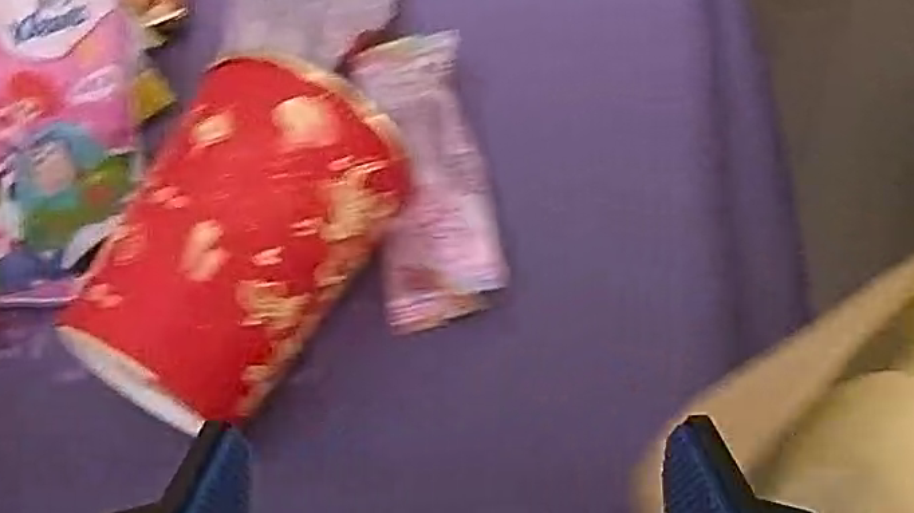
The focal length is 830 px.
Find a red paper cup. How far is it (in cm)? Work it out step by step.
Location: (279, 182)
Edge pixels: (145, 182), (333, 301)
Apparent span = sqrt((333 - 145)^2 + (301 - 182)^2) = 222 px
Actual span: about 5.4 cm
Depth = focal length * actual span / apparent span = 830 * 5.4 / 222 = 20.2 cm
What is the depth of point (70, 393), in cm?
22.1
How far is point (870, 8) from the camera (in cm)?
116.5
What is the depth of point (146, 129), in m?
0.30
